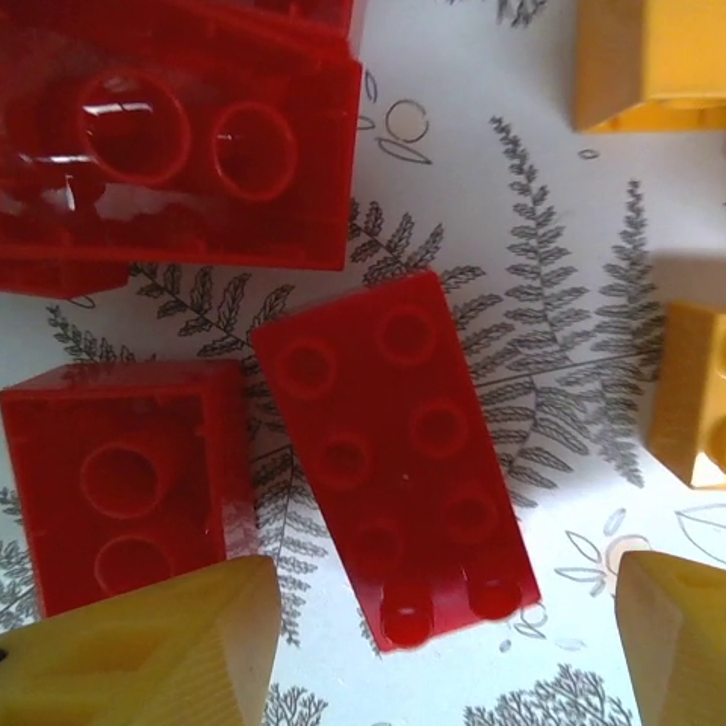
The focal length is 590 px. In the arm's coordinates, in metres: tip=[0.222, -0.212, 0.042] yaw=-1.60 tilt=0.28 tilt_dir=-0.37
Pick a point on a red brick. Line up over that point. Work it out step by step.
Red brick: at (395, 456)
Where the gripper would land: (443, 552)
Error right in the image ≈ -0.008 m
Error up in the image ≈ 0.018 m
Image right, in the arm's axes = (cos(yaw), sin(yaw)) = (cos(-1.60), sin(-1.60)) = (-0.029, -1.000)
Image up, in the arm's axes = (-sin(yaw), cos(yaw)) = (1.000, -0.029)
Move = error right * image right + error up * image up = -0.008 * (-0.029, -1.000) + 0.018 * (1.000, -0.029) = (0.018, 0.007) m
New position = tip + move = (0.222, -0.212) + (0.018, 0.007) = (0.240, -0.205) m
Length of the move = sqrt(0.018^2 + 0.007^2) = 0.019 m
Already lined up (within 0.02 m)? 0.019 < 0.02, so yes
